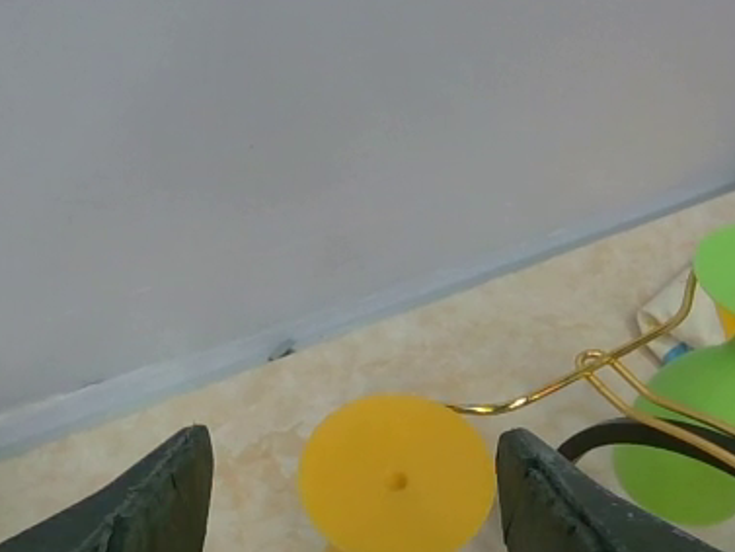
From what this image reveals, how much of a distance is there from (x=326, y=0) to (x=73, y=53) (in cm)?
15.6

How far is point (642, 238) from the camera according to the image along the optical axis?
76.5 centimetres

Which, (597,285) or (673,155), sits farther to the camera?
(673,155)

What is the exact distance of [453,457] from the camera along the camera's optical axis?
0.927ft

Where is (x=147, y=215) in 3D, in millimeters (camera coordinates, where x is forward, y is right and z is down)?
(527, -152, -41)

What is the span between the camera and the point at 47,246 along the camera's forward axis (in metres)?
0.503

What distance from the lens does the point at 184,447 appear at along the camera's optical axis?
0.425 feet

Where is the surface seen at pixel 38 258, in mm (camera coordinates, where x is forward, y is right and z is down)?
(505, -220, -11)

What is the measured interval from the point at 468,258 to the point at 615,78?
0.198 meters

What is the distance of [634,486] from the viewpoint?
445 mm

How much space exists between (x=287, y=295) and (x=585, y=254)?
0.298 metres

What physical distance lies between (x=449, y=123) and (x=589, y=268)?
224mm

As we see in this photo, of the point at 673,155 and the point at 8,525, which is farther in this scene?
the point at 673,155

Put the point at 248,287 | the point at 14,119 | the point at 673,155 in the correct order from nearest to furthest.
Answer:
1. the point at 14,119
2. the point at 248,287
3. the point at 673,155

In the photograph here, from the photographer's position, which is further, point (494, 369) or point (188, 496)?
point (494, 369)

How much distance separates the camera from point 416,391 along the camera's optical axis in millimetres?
622

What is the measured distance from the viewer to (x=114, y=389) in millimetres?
605

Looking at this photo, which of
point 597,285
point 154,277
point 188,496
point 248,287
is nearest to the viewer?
point 188,496

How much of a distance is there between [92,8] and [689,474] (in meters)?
0.413

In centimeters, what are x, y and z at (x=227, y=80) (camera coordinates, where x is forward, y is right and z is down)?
(49.0, -8.8, -12.1)

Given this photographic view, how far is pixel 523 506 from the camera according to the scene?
4.83 inches

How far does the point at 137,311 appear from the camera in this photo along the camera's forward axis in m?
0.577

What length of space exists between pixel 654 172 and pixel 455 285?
0.244 m
